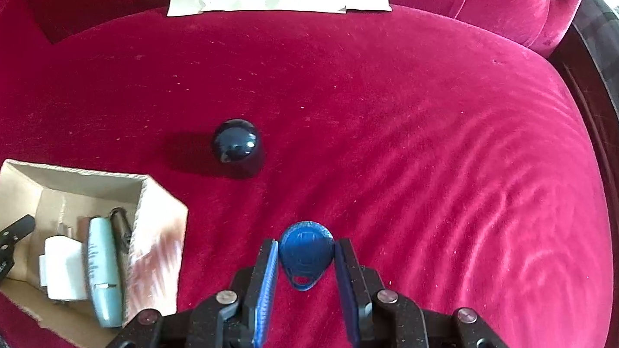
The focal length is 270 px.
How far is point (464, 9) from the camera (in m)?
0.309
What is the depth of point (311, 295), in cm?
17.8
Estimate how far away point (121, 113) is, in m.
0.226
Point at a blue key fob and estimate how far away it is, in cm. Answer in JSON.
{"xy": [305, 251], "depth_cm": 12.0}
